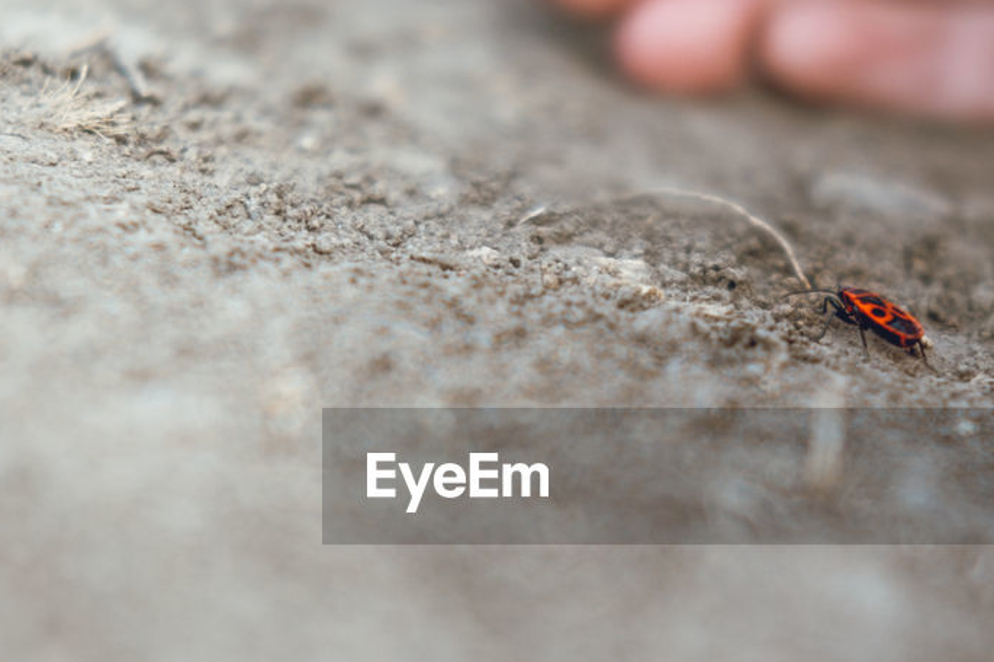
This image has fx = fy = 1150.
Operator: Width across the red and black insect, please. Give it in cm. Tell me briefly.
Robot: I'd put it at 0.4 cm.
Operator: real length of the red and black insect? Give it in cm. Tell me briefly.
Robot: around 1.2 cm
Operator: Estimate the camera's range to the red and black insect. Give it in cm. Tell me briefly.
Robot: It's roughly 9.4 cm from the lens.
